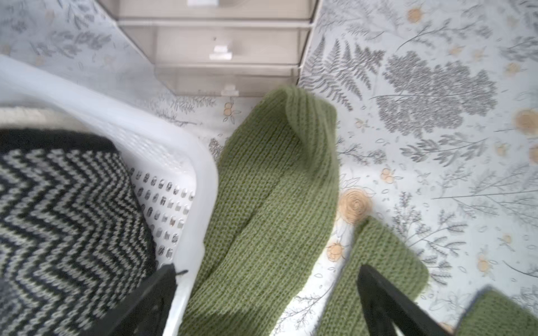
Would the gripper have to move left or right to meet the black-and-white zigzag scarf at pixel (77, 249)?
Left

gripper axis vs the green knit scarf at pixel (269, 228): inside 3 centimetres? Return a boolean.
False

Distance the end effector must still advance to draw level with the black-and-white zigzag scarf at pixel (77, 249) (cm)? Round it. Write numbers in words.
Four centimetres

